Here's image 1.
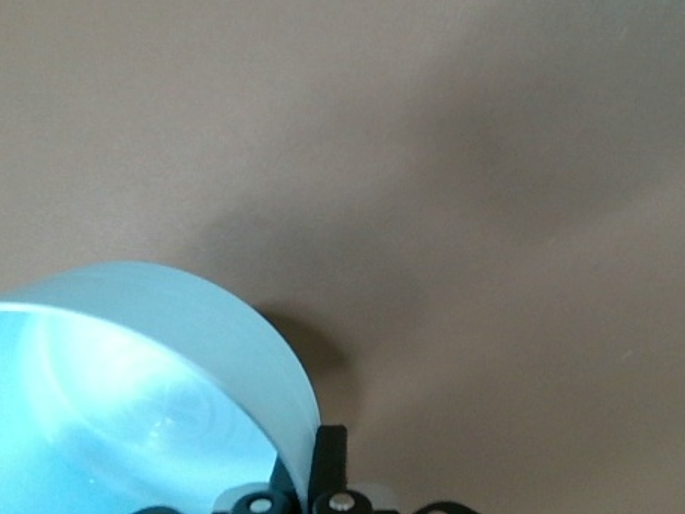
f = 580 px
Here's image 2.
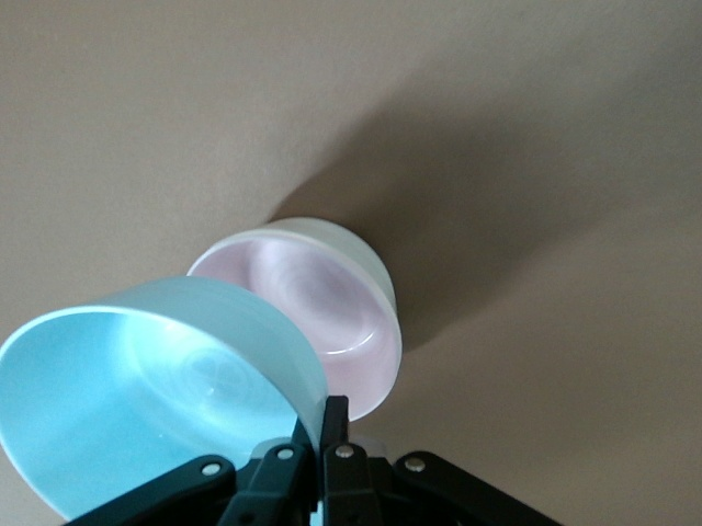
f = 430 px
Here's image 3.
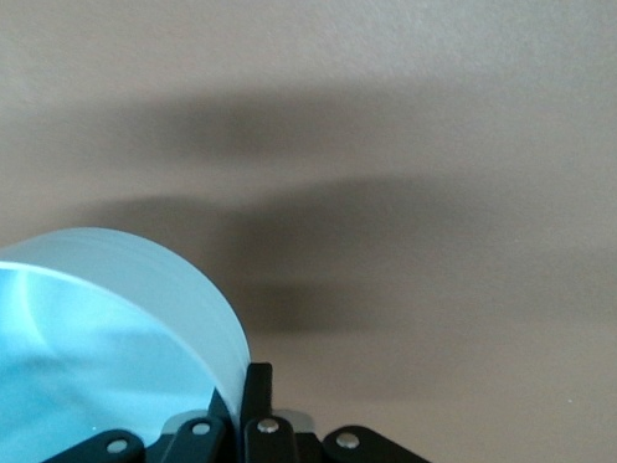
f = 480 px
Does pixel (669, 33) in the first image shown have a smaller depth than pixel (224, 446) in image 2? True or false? false
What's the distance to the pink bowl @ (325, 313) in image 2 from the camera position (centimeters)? 25 cm
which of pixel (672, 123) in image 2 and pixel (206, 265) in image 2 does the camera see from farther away pixel (206, 265) in image 2
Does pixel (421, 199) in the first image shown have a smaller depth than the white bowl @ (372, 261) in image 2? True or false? false
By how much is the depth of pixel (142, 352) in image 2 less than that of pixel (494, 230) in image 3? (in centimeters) 4 cm
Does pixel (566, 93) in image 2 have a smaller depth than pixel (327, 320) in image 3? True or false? true
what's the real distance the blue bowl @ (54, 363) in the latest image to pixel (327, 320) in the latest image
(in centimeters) 12 cm
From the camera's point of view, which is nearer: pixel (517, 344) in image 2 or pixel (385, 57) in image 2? pixel (385, 57) in image 2
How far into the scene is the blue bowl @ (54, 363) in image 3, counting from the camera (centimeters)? 18 cm
